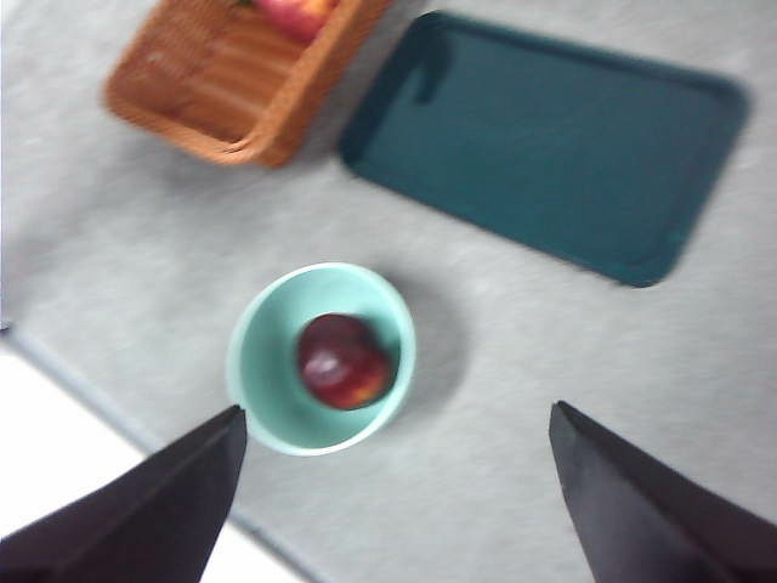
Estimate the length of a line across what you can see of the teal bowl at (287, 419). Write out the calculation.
Real size ≈ 11.6 cm
Edge pixels: (235, 402), (409, 315)
Apparent size = √((409 - 235)² + (402 - 315)²) = 195 px
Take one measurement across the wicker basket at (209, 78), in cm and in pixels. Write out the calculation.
Real size ≈ 19.6 cm
Edge pixels: (107, 83), (333, 83)
Apparent size = 333 - 107 = 226 px
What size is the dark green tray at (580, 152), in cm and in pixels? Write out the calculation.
Real size ≈ 26.8 cm
Edge pixels: (384, 67), (707, 194)
Apparent size = √((707 - 384)² + (194 - 67)²) = 347 px
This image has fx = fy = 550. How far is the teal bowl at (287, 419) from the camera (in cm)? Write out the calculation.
Depth = focal length · real size / apparent size = 550 · 11.6 / 195 = 32.7 cm
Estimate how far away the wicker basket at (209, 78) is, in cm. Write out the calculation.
Depth = focal length · real size / apparent size = 550 · 19.6 / 226 = 47.7 cm
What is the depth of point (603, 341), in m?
0.342
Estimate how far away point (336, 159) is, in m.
0.452
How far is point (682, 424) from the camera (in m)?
0.314
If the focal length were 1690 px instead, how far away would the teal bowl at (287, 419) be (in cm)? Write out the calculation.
Depth = focal length · real size / apparent size = 1690 · 11.6 / 195 = 100.5 cm
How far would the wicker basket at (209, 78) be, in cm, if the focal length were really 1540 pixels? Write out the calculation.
Depth = focal length · real size / apparent size = 1540 · 19.6 / 226 = 133.6 cm
